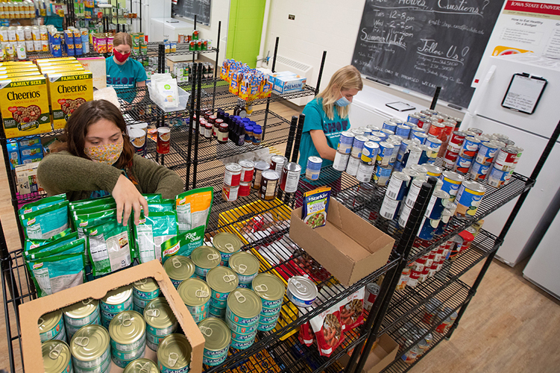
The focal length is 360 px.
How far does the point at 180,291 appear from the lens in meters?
1.06

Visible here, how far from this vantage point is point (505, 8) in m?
3.76

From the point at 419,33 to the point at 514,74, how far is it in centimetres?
161

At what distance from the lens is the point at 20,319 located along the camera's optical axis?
84 centimetres

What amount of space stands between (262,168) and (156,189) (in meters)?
0.53

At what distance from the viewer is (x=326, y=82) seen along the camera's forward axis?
6.01 meters

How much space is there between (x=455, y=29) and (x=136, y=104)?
368cm

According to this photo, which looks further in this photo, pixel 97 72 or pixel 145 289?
pixel 97 72

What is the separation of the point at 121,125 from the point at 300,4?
17.9 ft

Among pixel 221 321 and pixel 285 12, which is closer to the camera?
pixel 221 321

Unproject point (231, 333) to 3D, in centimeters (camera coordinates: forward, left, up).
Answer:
(111, 15, -45)

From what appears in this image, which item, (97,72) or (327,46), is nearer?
(97,72)

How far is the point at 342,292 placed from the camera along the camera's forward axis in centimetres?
132

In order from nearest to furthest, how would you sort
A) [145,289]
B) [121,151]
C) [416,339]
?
[145,289], [121,151], [416,339]

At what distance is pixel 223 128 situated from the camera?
116 inches

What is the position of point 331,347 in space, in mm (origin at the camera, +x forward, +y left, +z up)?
(1461, -209, -653)

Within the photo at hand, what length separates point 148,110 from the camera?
9.04ft

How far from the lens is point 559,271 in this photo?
10.9 feet

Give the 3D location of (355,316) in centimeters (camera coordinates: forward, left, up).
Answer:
(164, -34, -59)

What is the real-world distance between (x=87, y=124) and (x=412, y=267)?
179 cm

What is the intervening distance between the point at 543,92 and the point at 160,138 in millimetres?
3301

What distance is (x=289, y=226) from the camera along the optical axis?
64.6 inches

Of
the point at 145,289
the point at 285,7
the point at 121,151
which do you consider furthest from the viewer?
the point at 285,7
